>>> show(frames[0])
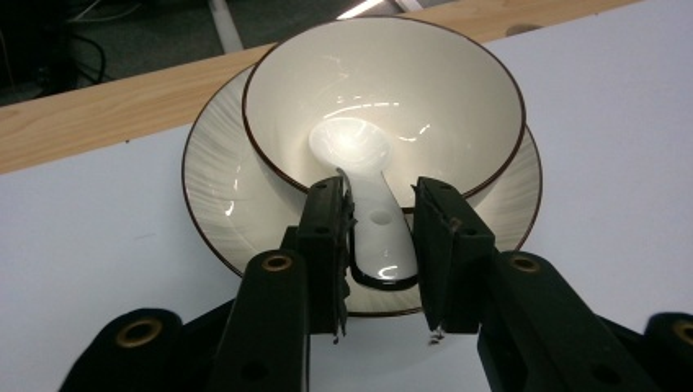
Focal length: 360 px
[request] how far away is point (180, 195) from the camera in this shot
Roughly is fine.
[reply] Relative to the camera, point (180, 195) sits at a depth of 202 mm.
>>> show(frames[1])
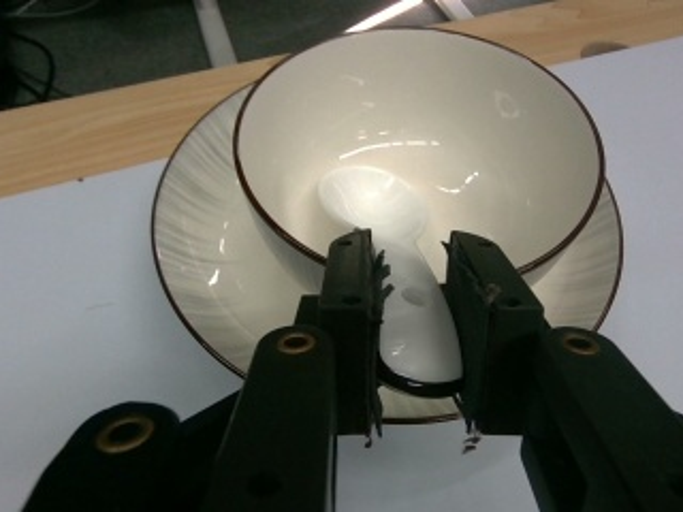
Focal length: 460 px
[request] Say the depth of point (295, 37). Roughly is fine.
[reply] Point (295, 37) sits 1396 mm from the camera.
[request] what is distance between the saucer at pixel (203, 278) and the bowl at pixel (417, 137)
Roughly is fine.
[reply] Between the saucer at pixel (203, 278) and the bowl at pixel (417, 137), the distance is 102 mm.
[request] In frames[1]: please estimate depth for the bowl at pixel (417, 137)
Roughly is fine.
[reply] The distance from the camera to the bowl at pixel (417, 137) is 190 mm.
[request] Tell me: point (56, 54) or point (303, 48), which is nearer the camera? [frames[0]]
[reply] Between point (56, 54) and point (303, 48), the one that comes first in depth is point (303, 48).
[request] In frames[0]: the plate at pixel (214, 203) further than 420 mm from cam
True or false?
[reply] False
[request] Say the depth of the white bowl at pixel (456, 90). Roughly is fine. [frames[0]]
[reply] The scene depth at the white bowl at pixel (456, 90) is 172 mm.
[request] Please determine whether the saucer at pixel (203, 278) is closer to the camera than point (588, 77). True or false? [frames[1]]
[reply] True
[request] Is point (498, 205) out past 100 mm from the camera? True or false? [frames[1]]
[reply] True
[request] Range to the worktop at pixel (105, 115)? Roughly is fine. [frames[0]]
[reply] Measured from the camera, the worktop at pixel (105, 115) is 266 mm away.
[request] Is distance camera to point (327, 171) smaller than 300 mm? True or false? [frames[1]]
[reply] True
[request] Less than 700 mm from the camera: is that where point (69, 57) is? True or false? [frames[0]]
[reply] False
